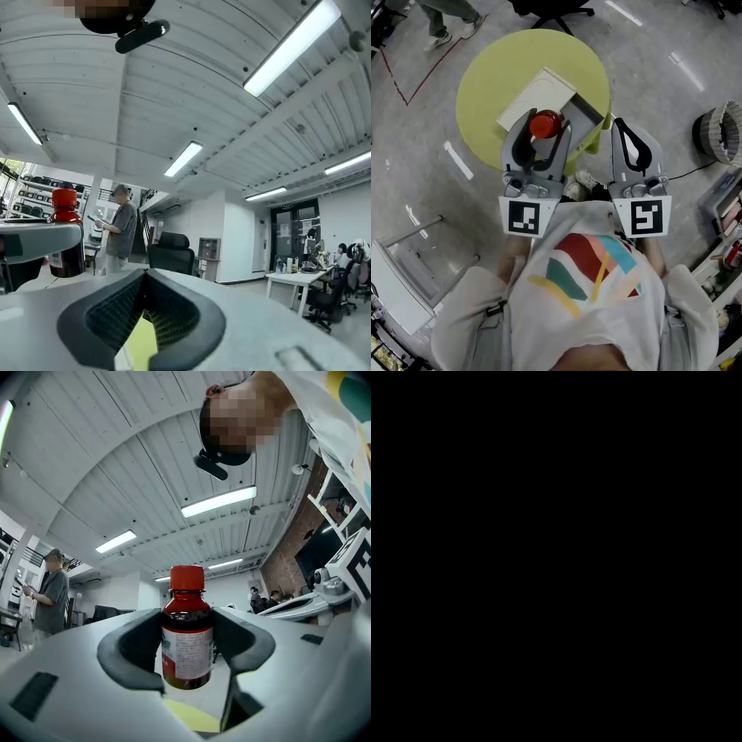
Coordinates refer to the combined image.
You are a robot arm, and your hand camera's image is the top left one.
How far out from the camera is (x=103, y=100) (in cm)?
160.2

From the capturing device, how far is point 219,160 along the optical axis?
270.8 centimetres

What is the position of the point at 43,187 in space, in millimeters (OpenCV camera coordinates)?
(-3391, -74, 2239)

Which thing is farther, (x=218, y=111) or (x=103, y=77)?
(x=218, y=111)

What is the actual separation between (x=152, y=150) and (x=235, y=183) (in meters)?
2.427

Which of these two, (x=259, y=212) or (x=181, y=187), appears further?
(x=259, y=212)

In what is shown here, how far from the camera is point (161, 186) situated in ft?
13.541

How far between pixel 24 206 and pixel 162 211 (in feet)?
16.224

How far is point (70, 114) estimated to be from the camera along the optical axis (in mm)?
1705

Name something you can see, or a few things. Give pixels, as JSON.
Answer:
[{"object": "bottle", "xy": [67, 262]}]

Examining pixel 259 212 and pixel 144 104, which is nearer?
pixel 144 104

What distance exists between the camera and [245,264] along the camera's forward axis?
3.679 m

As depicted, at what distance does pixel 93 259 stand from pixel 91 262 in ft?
1.151

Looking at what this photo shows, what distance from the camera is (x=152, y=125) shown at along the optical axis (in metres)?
2.147

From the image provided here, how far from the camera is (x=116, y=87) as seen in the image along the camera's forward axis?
132.0cm

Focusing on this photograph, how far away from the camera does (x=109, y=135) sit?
230.1 centimetres

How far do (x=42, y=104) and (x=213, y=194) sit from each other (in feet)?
15.001

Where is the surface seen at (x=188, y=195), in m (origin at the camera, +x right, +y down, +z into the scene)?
(0.110, 0.339, 4.561)
